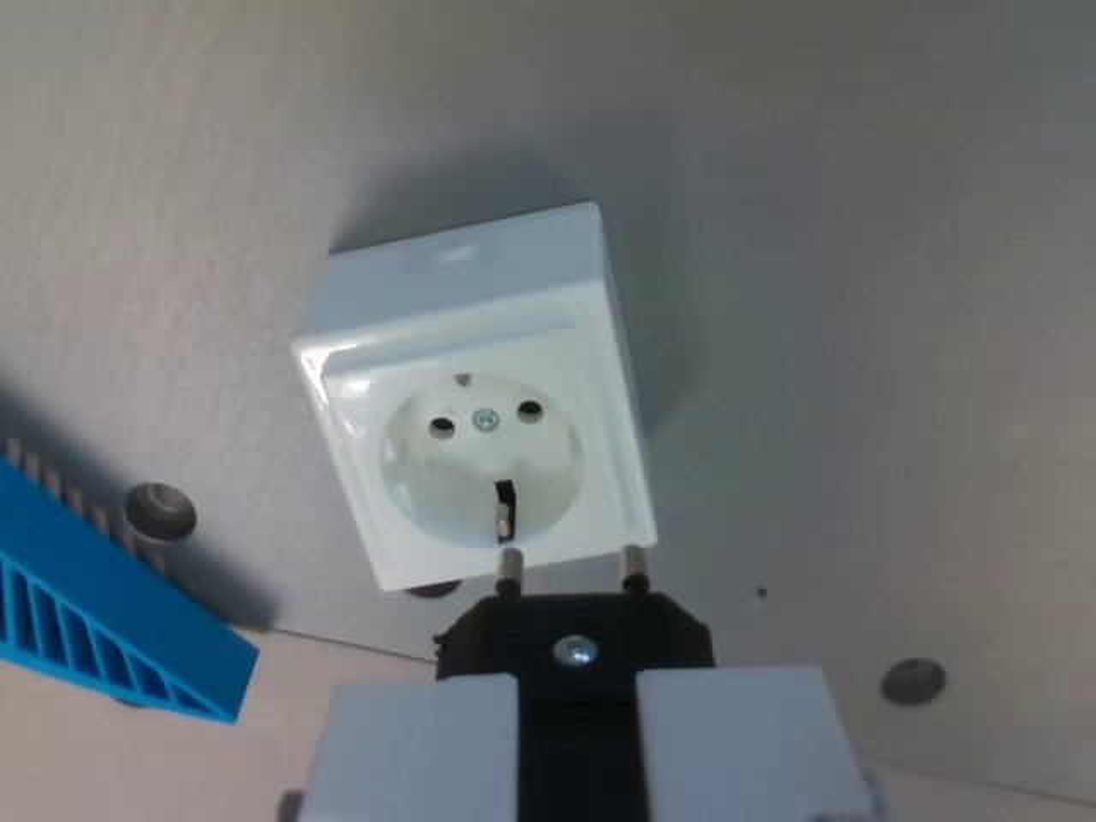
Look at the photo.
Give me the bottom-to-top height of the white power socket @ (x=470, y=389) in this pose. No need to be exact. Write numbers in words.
Five centimetres.
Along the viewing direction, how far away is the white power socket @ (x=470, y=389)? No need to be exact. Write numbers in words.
Twenty-one centimetres.
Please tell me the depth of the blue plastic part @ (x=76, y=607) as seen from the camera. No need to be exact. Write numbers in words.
Twenty-four centimetres.
